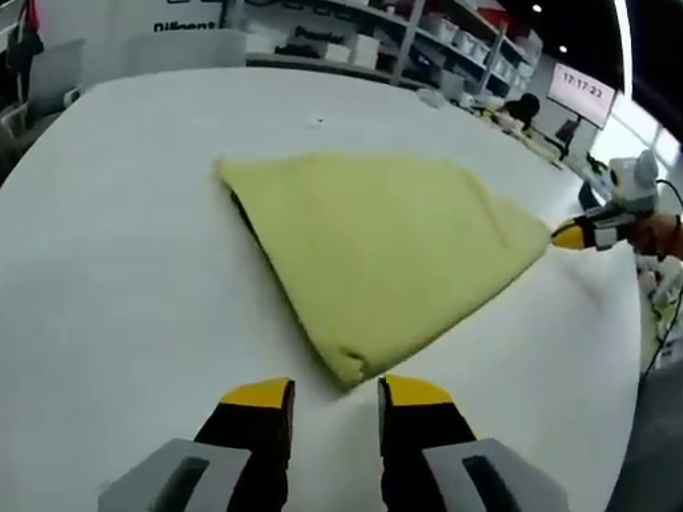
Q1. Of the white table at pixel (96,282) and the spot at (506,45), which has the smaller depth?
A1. The white table at pixel (96,282)

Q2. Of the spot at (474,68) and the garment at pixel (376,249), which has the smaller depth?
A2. The garment at pixel (376,249)

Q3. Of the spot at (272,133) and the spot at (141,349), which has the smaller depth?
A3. The spot at (141,349)

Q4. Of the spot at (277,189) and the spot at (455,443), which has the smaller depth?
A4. The spot at (455,443)

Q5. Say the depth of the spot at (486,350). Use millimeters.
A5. Approximately 168mm

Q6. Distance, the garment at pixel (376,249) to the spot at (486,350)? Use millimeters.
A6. Approximately 109mm

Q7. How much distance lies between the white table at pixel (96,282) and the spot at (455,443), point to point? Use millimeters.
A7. Approximately 199mm

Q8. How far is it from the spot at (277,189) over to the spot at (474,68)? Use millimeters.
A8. Approximately 4242mm

